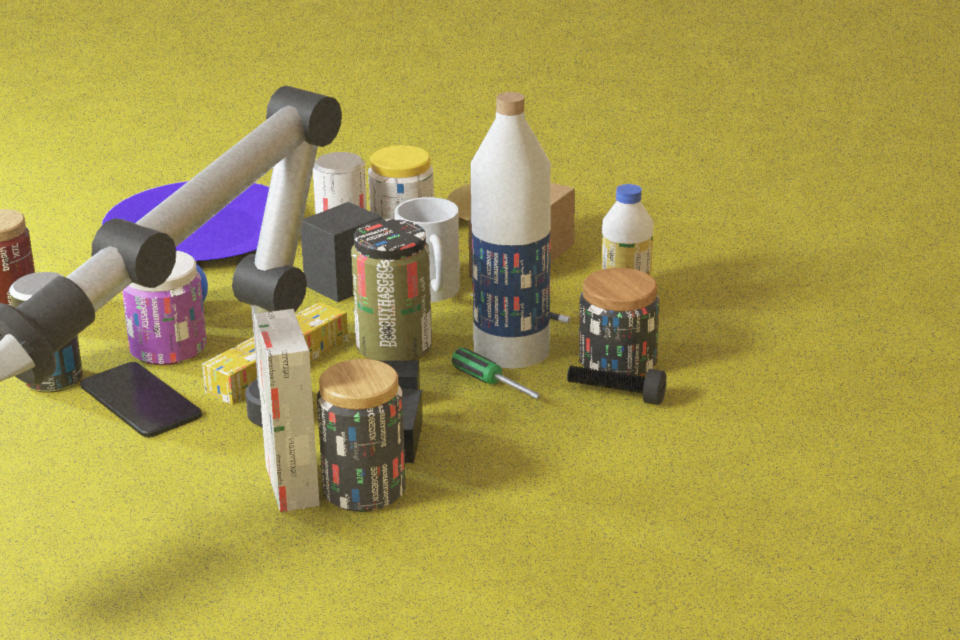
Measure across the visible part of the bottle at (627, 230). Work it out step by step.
Physical size ≈ 5.8 cm
Endpoints: (603, 230), (652, 230)
Size in pixels = 652 − 603 = 49 px
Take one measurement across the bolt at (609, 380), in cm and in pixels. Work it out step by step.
Physical size ≈ 11.1 cm
Endpoints: (567, 374), (665, 388)
Size in pixels = √((665 − 567)² + (388 − 374)²) = 99 px
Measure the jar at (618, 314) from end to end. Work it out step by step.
Physical size ≈ 11.9 cm
Endpoints: (616, 372), (620, 268)
Size in pixels = √((620 − 616)² + (372 − 268)²) = 104 px
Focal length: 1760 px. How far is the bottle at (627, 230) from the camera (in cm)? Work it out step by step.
Depth = focal length × physical size / size in pixels = 1760 × 5.8 / 49 = 208.3 cm
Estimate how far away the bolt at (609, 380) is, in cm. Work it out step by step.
Depth = focal length × physical size / size in pixels = 1760 × 11.1 / 99 = 197.3 cm
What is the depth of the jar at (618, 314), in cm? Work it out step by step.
Depth = focal length × physical size / size in pixels = 1760 × 11.9 / 104 = 201.4 cm
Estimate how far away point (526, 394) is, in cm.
195.6
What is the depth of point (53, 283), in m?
1.583
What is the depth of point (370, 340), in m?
2.008
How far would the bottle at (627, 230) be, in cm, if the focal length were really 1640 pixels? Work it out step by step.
Depth = focal length × physical size / size in pixels = 1640 × 5.8 / 49 = 194.1 cm
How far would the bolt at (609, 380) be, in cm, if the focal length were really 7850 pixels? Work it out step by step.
Depth = focal length × physical size / size in pixels = 7850 × 11.1 / 99 = 880.2 cm
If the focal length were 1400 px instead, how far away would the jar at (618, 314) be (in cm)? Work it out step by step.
Depth = focal length × physical size / size in pixels = 1400 × 11.9 / 104 = 160.2 cm
